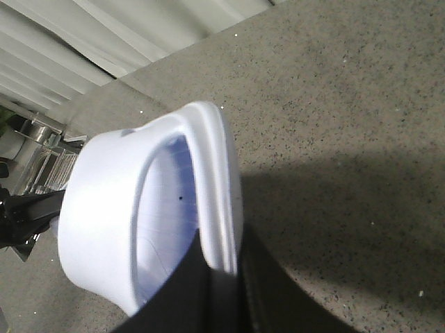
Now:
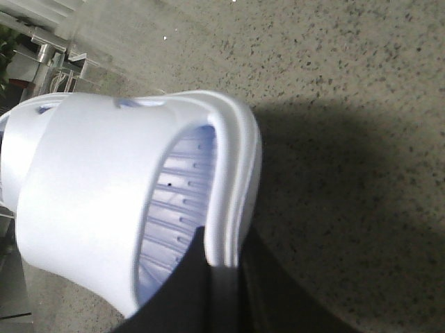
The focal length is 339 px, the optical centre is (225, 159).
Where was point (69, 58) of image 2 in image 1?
[65, 139]
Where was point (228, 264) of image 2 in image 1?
moved
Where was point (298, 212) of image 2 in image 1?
[267, 226]
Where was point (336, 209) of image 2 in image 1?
[286, 220]
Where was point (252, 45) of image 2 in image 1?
[235, 134]
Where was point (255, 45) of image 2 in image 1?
[237, 134]
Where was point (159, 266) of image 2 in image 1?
hidden
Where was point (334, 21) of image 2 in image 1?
[282, 124]
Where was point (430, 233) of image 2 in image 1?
[329, 223]
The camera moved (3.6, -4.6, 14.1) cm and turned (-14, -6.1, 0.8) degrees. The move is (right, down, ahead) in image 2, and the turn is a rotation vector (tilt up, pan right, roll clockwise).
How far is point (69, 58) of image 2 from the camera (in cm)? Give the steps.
Match in image 1: (65, 139)
Lens distortion: small
Without the rotation = (65, 139) rotated by (14, 6.1, -0.8) degrees = (101, 58)
Shift in x = 101 - 69 = 32 px
Pixels from centre = 101 - 225 = -124 px
Depth = (focal length · move right - pixels from centre · move ahead) / shift = (339 · 3.6 - (-124) · 14.1) / 32 = (1220.4 - (-1748.4)) / 32 = 2968.8 / 32 = 92.8 cm
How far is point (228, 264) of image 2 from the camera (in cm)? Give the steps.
Match in image 1: it moved, so can't triangulate
Estimated depth ≈ 8.9 cm
